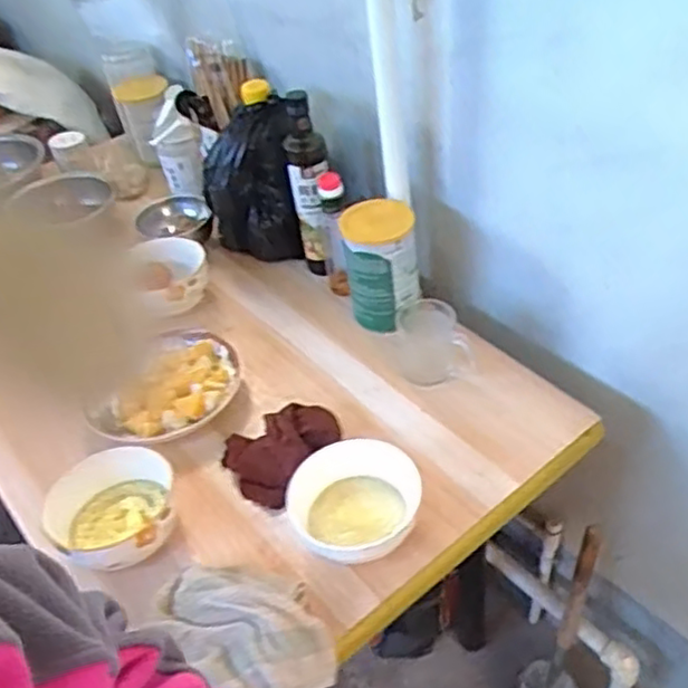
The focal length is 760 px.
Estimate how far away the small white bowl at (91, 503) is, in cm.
82.8
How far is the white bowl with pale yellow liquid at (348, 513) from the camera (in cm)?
83.2
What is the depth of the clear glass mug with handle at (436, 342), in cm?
100.0
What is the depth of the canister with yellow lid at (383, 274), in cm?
107.2
